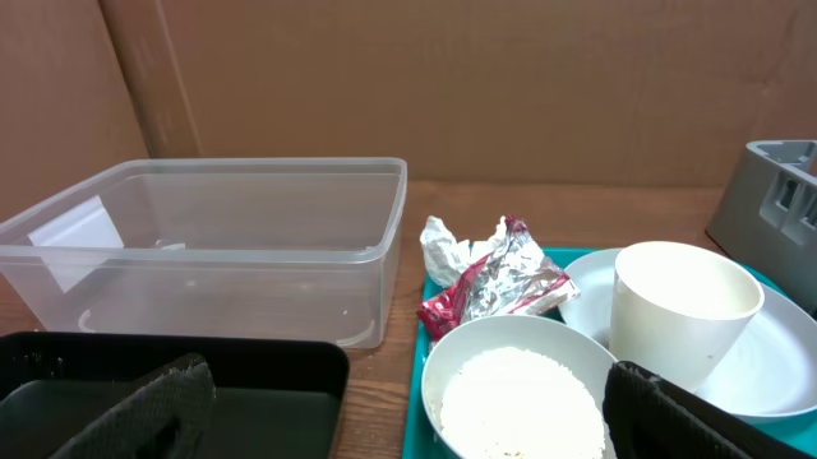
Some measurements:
Query: Determine the axial distance between the fingertips and the cup at (687, 297). Use mm.
Result: 150
Query: How should I move, left or right, to get my gripper in line with the teal tray at (795, 431)?
Result: right
Query: What lateral offset separates the foil wrapper at (515, 282) from the gripper's fingertips? Use mm. Count right as positive.
Result: +82
